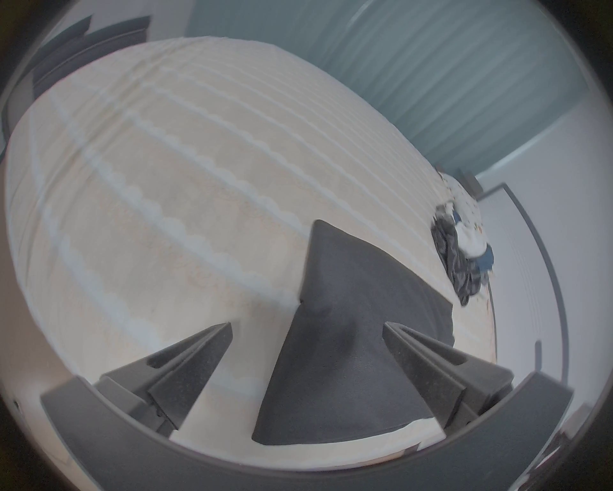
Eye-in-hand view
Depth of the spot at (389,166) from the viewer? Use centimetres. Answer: About 40.9 cm
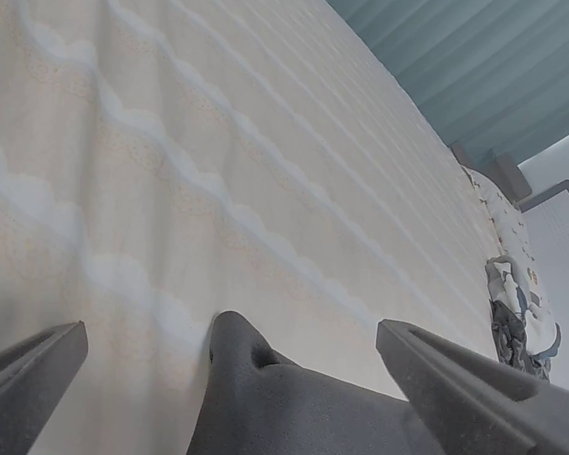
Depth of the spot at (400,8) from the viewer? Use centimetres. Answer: About 119.0 cm
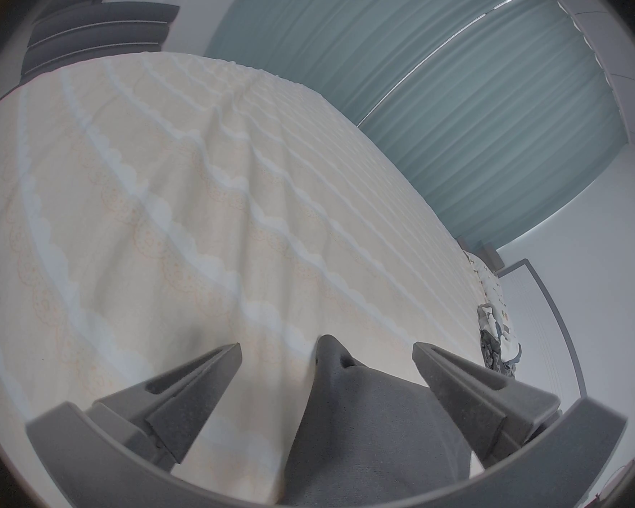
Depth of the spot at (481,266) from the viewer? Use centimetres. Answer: About 105.3 cm
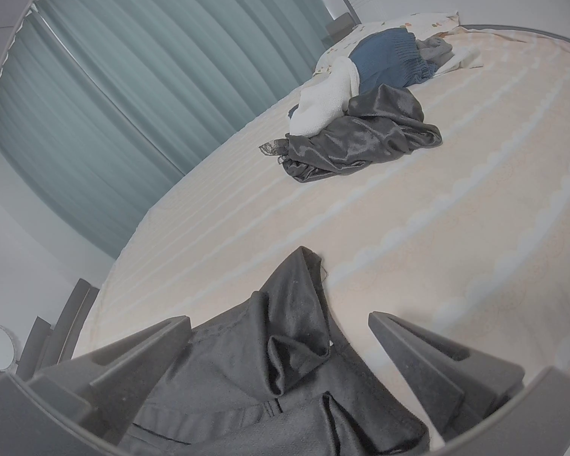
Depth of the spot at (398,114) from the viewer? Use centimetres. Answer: About 19.8 cm
